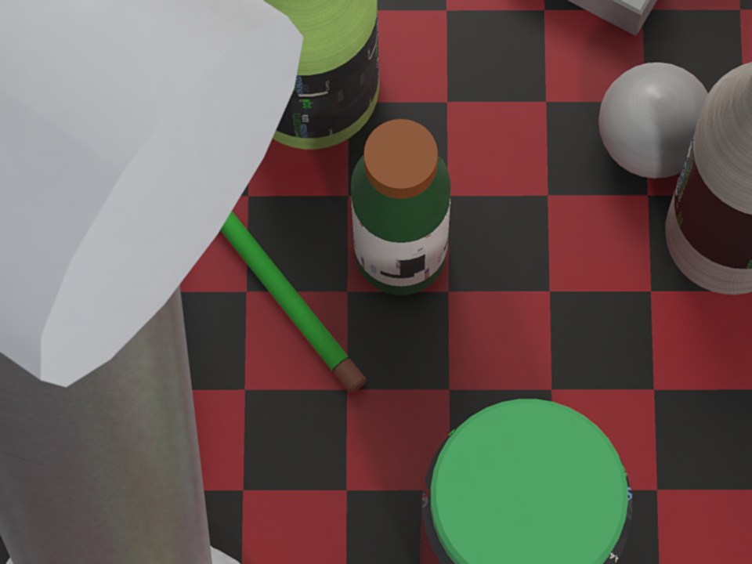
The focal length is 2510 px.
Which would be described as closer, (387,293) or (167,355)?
(167,355)

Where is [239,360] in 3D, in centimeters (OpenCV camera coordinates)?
(-6.2, 3.6, 113.6)

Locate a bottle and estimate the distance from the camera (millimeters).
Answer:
[400, 208], 1040 millimeters

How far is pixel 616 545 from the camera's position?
97.3cm

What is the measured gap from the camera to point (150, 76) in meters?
0.445

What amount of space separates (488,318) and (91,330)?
0.667 m

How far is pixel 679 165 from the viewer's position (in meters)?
1.127

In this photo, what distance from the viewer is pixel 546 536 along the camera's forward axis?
3.140 ft

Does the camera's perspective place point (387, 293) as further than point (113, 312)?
Yes

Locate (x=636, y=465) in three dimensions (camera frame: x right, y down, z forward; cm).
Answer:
(11.6, 8.2, 112.1)

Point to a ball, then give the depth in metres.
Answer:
[651,118], 1.114 metres

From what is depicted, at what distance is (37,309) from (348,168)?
713 millimetres

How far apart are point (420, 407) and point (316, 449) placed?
0.166ft

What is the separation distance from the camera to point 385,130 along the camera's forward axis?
3.364 ft

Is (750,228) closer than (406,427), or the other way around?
(750,228)

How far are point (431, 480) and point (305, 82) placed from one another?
0.200 meters

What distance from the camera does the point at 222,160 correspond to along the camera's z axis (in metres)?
0.494

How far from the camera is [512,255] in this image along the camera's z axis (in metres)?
1.149

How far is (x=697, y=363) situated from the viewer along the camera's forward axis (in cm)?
113.4
